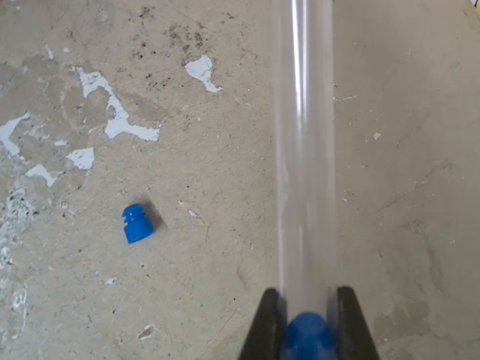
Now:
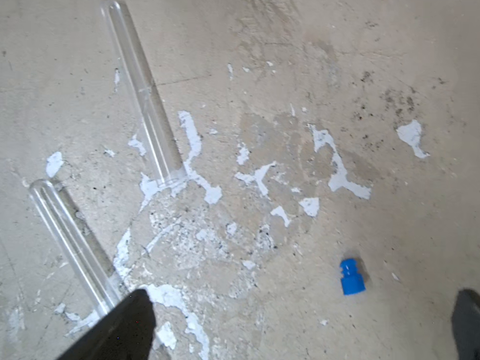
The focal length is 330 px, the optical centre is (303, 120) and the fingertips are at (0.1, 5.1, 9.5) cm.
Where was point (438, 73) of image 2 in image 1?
[226, 8]
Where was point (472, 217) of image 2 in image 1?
[269, 142]
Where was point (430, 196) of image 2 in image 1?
[225, 128]
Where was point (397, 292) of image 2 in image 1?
[196, 228]
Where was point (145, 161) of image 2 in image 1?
out of view
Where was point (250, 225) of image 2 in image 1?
out of view
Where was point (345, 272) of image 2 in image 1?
[128, 219]
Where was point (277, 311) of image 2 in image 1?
[44, 285]
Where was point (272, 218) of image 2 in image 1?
[28, 180]
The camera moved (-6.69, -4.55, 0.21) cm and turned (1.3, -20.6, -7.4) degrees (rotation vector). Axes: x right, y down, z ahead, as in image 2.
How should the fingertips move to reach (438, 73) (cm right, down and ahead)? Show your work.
In image 1: (226, 8)
Lens distortion: small
Corrected for the turn = (226, 8) rotated by (-1.3, 20.6, 7.4) degrees = (360, 16)
Parallax in x = 360 - 438 = -78 px
Pixels from centre = 360 - 303 = 57 px
Depth = (focal length * move right - pixels from centre * move ahead) / parallax = (330 * (-6.69) - 57 * 0.21) / (-78) = (-2207.7 - 11.97) / (-78) = -2219.67 / (-78) = 28.5 cm
Right of the camera: about 11.7 cm
Down from the camera: about -3.8 cm
Offset = (right, down, depth) - fingertips = (11.7, -3.8, 28.5) - (0.1, 5.1, 9.5) = (11.6, -8.9, 19.0) cm
Between the fingers? no
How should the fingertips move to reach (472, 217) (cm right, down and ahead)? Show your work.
In image 1: (269, 142)
Lens distortion: small
Corrected for the turn = (269, 142) rotated by (-1.3, 20.6, 7.4) degrees = (386, 153)
Parallax in x = 386 - 472 = -86 px
Pixels from centre = 386 - 303 = 83 px
Depth = (focal length * move right - pixels from centre * move ahead) / parallax = (330 * (-6.69) - 83 * 0.21) / (-86) = (-2207.7 - 17.43) / (-86) = -2225.13 / (-86) = 25.9 cm
Right of the camera: about 13.3 cm
Down from the camera: about 7.1 cm
Offset = (right, down, depth) - fingertips = (13.3, 7.1, 25.9) - (0.1, 5.1, 9.5) = (13.2, 2.0, 16.4) cm
Between the fingers? no
